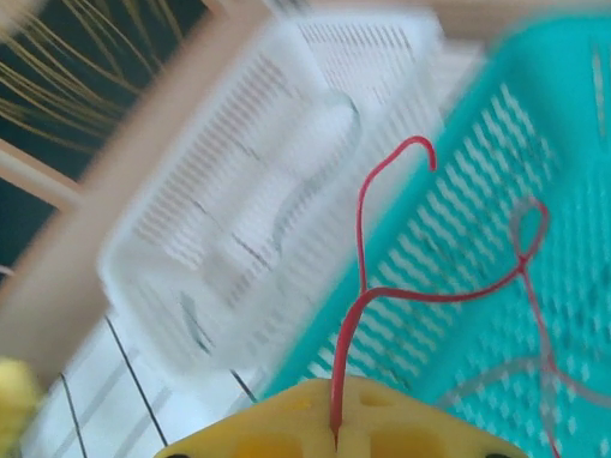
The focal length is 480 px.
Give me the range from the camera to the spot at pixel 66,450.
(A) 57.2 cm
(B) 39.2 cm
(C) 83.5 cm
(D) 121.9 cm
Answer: A
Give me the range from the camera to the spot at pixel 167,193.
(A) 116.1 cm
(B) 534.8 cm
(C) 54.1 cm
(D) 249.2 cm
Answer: C
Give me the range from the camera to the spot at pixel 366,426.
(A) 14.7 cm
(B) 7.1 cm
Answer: B
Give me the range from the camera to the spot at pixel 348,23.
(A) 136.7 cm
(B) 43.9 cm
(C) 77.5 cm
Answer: B
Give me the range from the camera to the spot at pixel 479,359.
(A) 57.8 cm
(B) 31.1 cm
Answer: B
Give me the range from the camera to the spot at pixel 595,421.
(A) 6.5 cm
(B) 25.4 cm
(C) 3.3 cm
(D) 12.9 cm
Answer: B
